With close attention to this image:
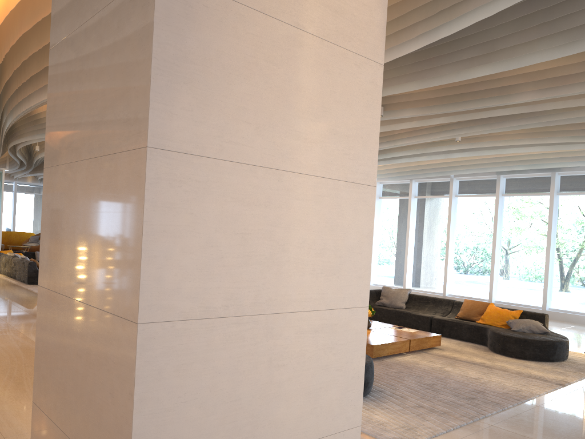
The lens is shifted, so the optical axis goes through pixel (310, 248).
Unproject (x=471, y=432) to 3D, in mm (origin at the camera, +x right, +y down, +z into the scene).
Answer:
(1389, 1584, 4371)

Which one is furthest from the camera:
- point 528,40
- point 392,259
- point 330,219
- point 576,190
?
point 392,259

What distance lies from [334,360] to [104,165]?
1371 mm

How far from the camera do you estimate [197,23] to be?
6.18 ft

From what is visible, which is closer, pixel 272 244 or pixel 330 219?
pixel 272 244

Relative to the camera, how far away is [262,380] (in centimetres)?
219

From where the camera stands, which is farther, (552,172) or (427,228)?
(427,228)

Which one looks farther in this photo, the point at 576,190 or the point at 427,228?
the point at 427,228

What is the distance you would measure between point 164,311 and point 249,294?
0.38 metres

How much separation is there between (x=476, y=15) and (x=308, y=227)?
10.1 feet

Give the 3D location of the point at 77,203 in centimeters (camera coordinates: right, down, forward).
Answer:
(-105, -21, 228)

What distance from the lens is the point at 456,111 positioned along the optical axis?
7.18 metres

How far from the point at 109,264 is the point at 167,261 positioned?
0.30 m

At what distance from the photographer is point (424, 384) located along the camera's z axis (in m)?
5.73

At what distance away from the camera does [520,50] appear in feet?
17.0

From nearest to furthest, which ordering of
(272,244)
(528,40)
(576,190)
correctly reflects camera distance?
(272,244), (528,40), (576,190)

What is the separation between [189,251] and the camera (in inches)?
75.5

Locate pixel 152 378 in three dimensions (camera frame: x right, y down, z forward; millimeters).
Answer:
(-574, 470, 1842)

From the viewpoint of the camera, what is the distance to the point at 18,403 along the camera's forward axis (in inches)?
174

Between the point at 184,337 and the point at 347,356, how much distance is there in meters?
0.94

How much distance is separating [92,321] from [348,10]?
1.83 metres

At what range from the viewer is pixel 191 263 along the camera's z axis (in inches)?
75.8

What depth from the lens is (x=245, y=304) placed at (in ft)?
6.91
